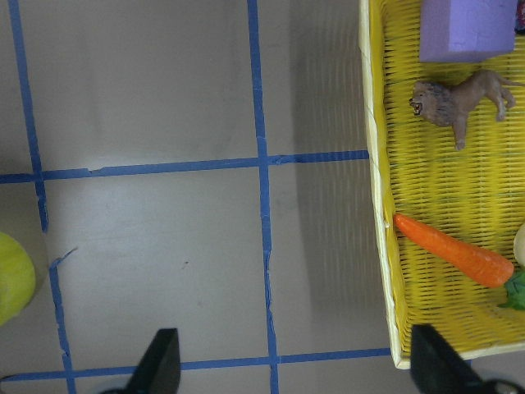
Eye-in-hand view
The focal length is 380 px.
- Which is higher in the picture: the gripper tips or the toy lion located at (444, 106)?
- the toy lion located at (444, 106)
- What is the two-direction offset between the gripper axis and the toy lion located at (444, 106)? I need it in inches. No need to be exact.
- 6 in right / 5 in up
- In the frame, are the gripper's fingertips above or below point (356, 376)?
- above
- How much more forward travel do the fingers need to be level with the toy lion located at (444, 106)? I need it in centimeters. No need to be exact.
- 22 cm
